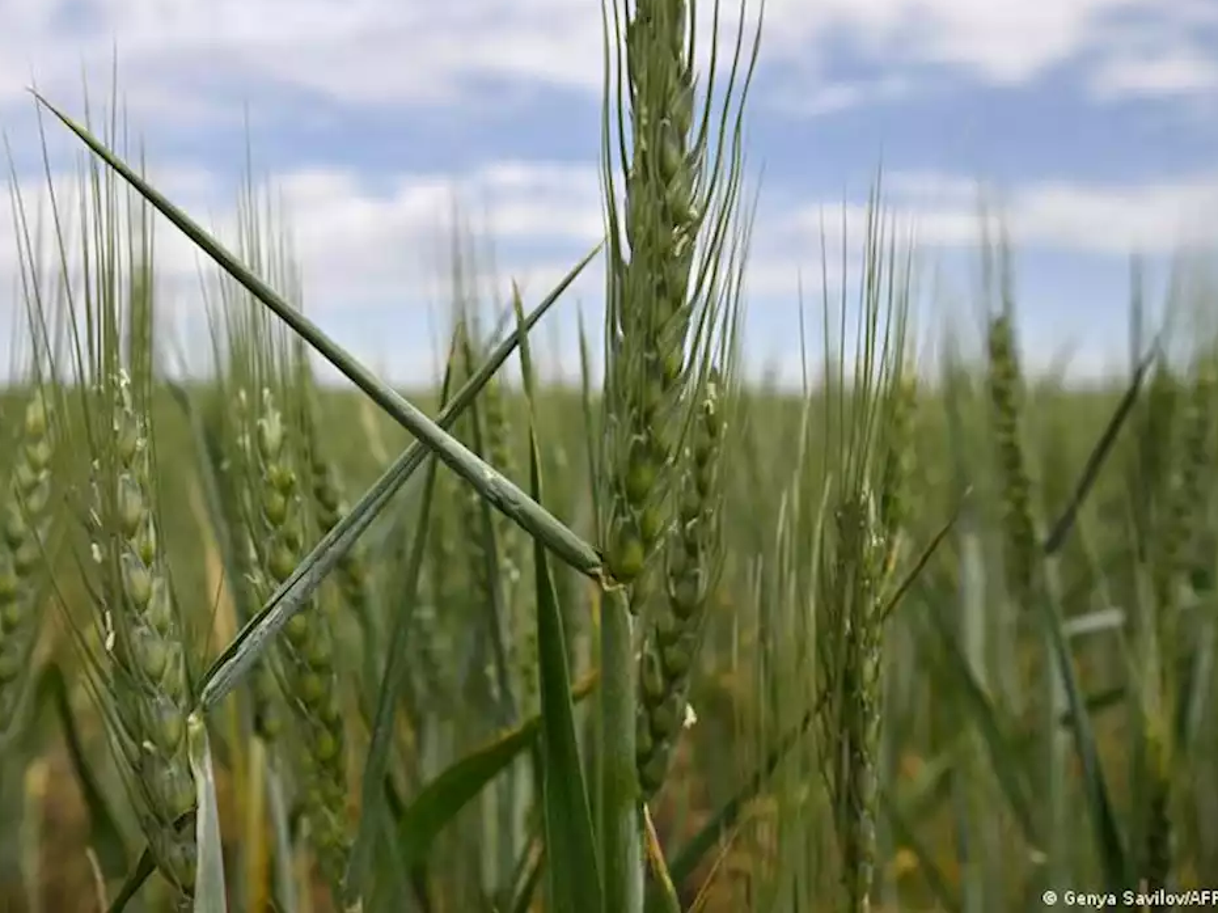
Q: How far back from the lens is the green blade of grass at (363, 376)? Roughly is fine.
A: 34 centimeters
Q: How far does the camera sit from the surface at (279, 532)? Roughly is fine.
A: 42 centimeters
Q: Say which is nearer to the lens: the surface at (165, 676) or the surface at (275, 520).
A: the surface at (165, 676)
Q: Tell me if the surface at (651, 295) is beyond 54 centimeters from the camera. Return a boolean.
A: false
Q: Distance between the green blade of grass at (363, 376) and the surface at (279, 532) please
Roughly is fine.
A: 9 centimeters
